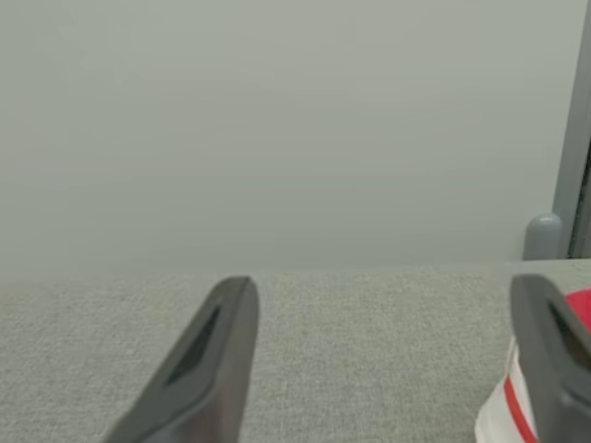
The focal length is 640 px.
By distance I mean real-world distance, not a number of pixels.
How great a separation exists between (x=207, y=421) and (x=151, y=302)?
10.57 inches

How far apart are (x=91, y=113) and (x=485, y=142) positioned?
0.387m

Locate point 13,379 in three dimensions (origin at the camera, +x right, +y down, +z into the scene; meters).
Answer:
(-0.119, 0.068, 0.290)

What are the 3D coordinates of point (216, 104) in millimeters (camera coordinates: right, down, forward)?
(-73, -112, 636)

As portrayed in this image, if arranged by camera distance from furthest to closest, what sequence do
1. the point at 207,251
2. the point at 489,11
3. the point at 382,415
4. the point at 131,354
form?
the point at 207,251 > the point at 489,11 > the point at 131,354 > the point at 382,415

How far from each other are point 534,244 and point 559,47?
218 millimetres

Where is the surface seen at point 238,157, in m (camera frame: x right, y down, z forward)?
(-0.054, -0.064, 0.660)

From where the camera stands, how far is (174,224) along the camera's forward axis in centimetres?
69.9

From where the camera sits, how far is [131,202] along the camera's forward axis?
2.256ft

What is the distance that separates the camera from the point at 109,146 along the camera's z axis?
0.662 m

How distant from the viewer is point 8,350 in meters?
0.313

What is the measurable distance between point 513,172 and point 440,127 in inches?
3.75

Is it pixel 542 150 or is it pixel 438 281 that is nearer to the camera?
pixel 438 281

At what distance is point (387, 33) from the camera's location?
23.47 inches

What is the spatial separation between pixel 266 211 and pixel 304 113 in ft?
0.375

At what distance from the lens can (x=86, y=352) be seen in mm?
303

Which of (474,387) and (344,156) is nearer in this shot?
(474,387)

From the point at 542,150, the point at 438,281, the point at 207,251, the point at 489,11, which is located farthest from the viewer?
the point at 207,251

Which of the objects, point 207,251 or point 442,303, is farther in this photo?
point 207,251

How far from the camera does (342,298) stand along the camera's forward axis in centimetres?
33.1

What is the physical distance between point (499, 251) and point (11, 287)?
501mm

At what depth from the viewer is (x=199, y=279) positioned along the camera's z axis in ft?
1.218

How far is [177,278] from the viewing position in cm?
36.8
